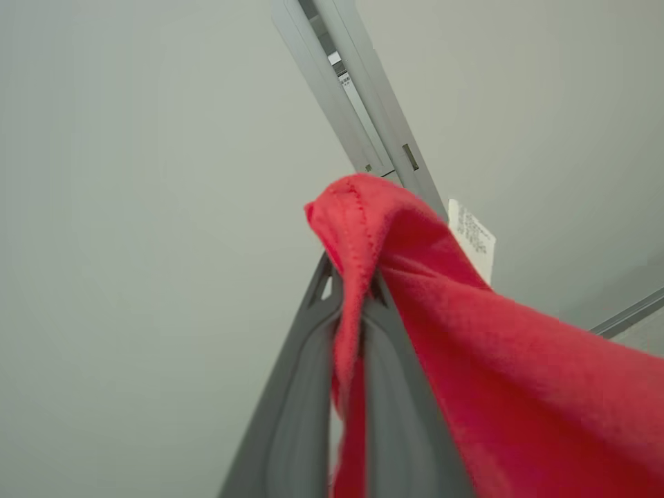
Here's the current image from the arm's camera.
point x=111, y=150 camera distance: 377 mm
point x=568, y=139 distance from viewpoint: 408 mm
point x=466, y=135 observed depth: 399 mm
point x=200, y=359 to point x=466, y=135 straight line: 468 mm
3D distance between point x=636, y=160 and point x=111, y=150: 659 mm
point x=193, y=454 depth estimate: 557 mm
